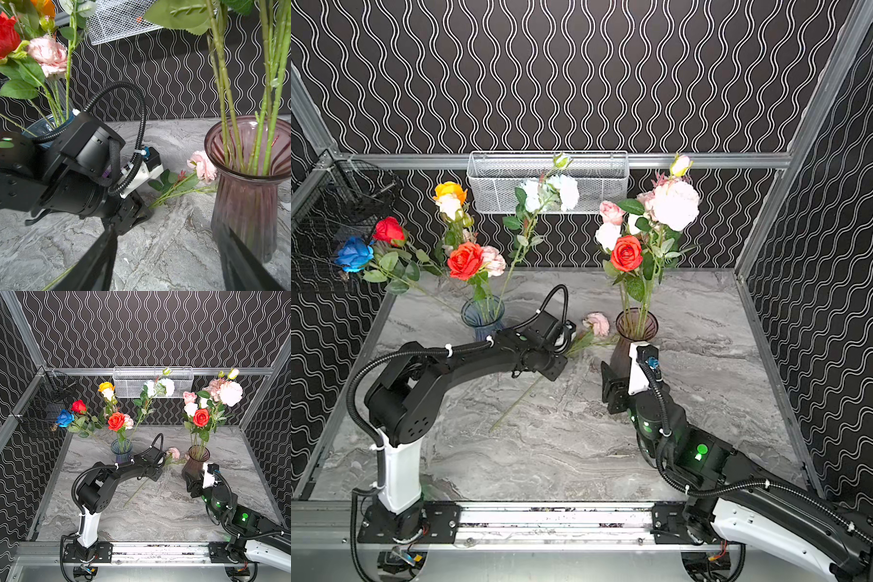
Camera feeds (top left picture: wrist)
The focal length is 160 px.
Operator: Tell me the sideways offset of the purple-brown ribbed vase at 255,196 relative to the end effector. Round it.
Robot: right 4 inches
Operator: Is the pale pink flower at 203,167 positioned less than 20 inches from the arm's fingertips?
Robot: yes
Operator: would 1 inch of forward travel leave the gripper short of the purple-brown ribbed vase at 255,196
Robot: yes
